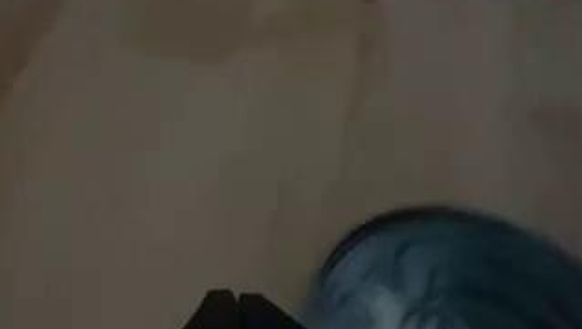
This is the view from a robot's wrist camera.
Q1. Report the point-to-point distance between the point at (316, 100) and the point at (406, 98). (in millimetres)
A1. 37 millimetres

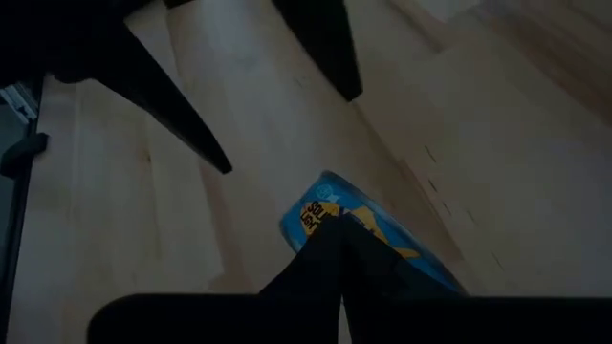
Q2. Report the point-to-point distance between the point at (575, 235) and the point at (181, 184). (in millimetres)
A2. 269 millimetres

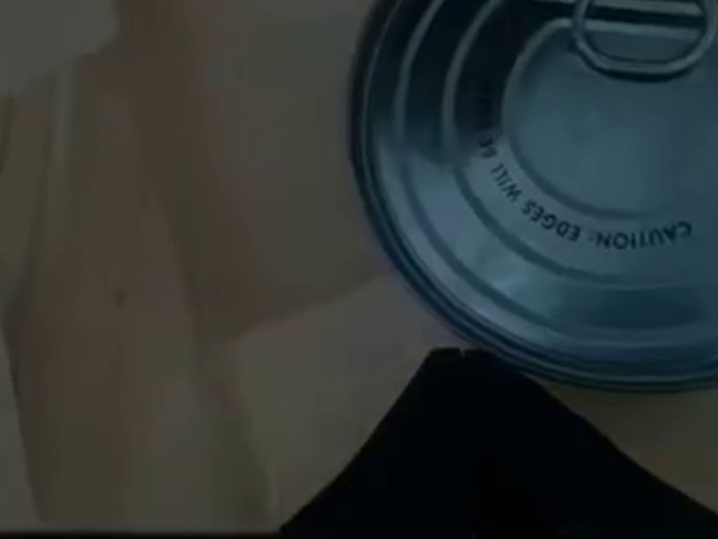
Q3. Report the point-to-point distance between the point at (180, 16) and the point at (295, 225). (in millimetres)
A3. 61 millimetres

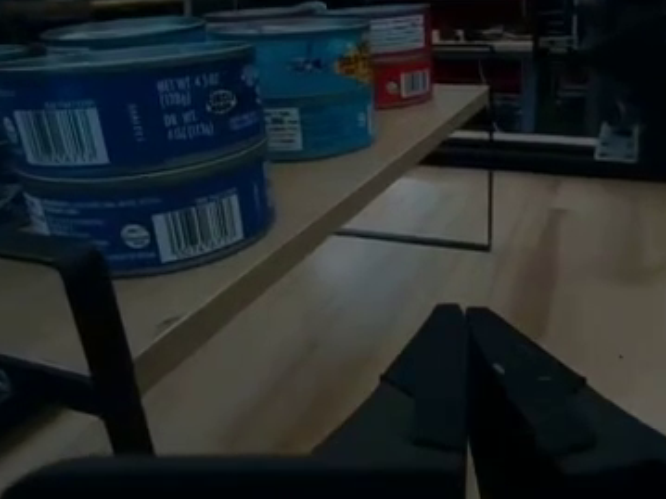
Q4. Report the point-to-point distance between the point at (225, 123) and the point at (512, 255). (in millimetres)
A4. 361 millimetres

